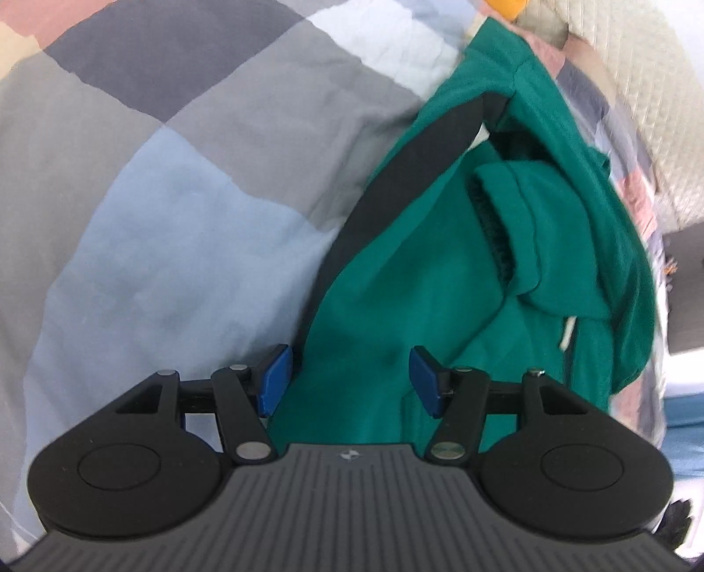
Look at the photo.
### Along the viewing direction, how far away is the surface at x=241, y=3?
22 centimeters

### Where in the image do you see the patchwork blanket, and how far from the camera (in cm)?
x=176, y=220, 16 centimeters

